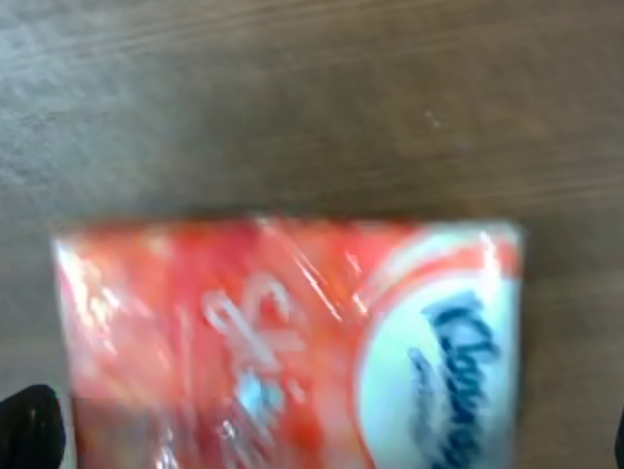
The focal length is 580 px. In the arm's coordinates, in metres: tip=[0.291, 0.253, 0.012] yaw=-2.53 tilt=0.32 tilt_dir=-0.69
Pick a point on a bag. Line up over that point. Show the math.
Bag: pixel (296, 346)
Where the gripper would land: (339, 415)
Offset right in the image ≈ -0.006 m
Offset up in the image ≈ 0.014 m
Image right, in the arm's axes = (cos(yaw), sin(yaw)) = (cos(-2.53), sin(-2.53)) = (-0.819, -0.574)
Image up, in the arm's axes = (-sin(yaw), cos(yaw)) = (0.574, -0.819)
Move = offset right · image right + offset up · image up = -0.006 · (-0.819, -0.574) + 0.014 · (0.574, -0.819) = (0.013, -0.008) m
Goal = tip + move = (0.291, 0.253) + (0.013, -0.008) = (0.304, 0.245) m
Length of the move = √(0.013² + (-0.008)²) = 0.015 m
Lined up to begin with (within 0.02 m)? 0.015 < 0.02, so yes
